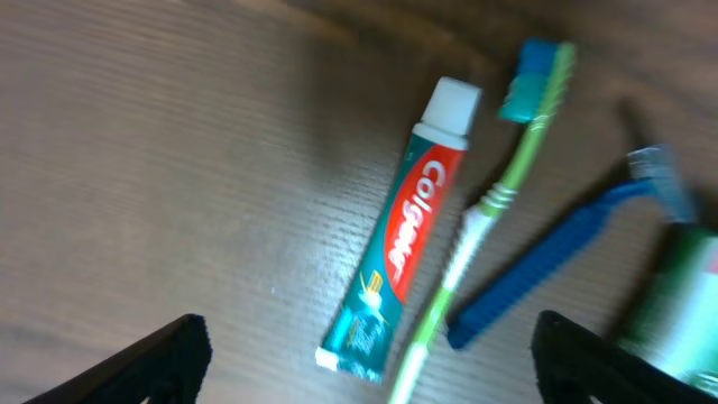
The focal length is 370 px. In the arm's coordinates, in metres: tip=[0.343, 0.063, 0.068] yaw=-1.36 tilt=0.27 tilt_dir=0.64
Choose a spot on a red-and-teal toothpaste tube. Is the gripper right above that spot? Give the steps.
Red-and-teal toothpaste tube: at (399, 229)
Spot straight below the gripper: (375, 251)
Gap right in the picture: about 0.010 m
Gap up in the picture: about 0.011 m
Picture right, in the arm's axes = (cos(yaw), sin(yaw)) = (cos(-1.36), sin(-1.36)) = (0.209, -0.978)
Picture up, in the arm's axes = (-sin(yaw), cos(yaw)) = (0.978, 0.209)
Move = gap right * picture right + gap up * picture up = 0.010 * (0.209, -0.978) + 0.011 * (0.978, 0.209) = (0.013, -0.007) m
Target = tip + move = (0.343, 0.063) + (0.013, -0.007) = (0.356, 0.056) m
Distance to move = sqrt(0.013^2 + (-0.007)^2) = 0.015 m
Lined up (within 0.02 m)? 0.015 < 0.02, so yes
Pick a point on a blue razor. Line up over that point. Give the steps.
Blue razor: at (551, 264)
Spot straight below the gripper: (375, 251)
Gap right in the picture: about 0.076 m
Gap up in the picture: about -0.005 m
Picture right, in the arm's axes = (cos(yaw), sin(yaw)) = (cos(-1.36), sin(-1.36)) = (0.209, -0.978)
Picture up, in the arm's axes = (-sin(yaw), cos(yaw)) = (0.978, 0.209)
Move = gap right * picture right + gap up * picture up = 0.076 * (0.209, -0.978) + (-0.005) * (0.978, 0.209) = (0.011, -0.075) m
Target = tip + move = (0.343, 0.063) + (0.011, -0.075) = (0.354, -0.012) m
Distance to move = sqrt(0.011^2 + (-0.075)^2) = 0.076 m
Lined up before the move (within 0.02 m)? 0.076 >= 0.02, so no
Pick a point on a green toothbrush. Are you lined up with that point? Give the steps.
Green toothbrush: at (482, 208)
Spot straight below the gripper: (375, 251)
Gap right in the picture: about 0.046 m
Gap up in the picture: about 0.018 m
Picture right, in the arm's axes = (cos(yaw), sin(yaw)) = (cos(-1.36), sin(-1.36)) = (0.209, -0.978)
Picture up, in the arm's axes = (-sin(yaw), cos(yaw)) = (0.978, 0.209)
Move = gap right * picture right + gap up * picture up = 0.046 * (0.209, -0.978) + 0.018 * (0.978, 0.209) = (0.027, -0.041) m
Target = tip + move = (0.343, 0.063) + (0.027, -0.041) = (0.370, 0.022) m
Distance to move = sqrt(0.027^2 + (-0.041)^2) = 0.049 m
Lined up (within 0.02 m)? 0.049 >= 0.02, so no
